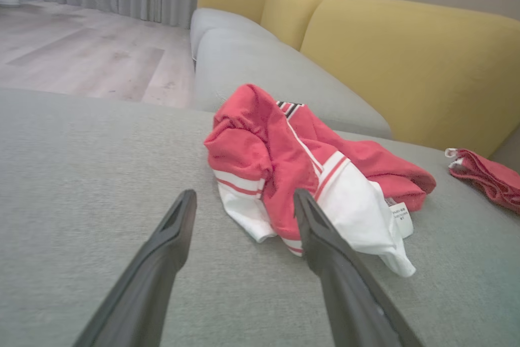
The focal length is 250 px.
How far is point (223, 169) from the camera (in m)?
0.215
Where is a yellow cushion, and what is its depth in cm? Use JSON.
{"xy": [450, 67], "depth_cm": 62.2}
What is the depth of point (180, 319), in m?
0.149
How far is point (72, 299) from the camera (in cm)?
14.3
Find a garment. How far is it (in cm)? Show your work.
Position in the image: (278, 152)
Opposite edges: (204, 144), (392, 215)
Span in the image = √((392 − 204)² + (215 − 144)²) = 201 px
Physical span ≈ 18.5 cm
Distance = focal length × physical span / span in the image = 250 × 18.5 / 201 = 23.0 cm
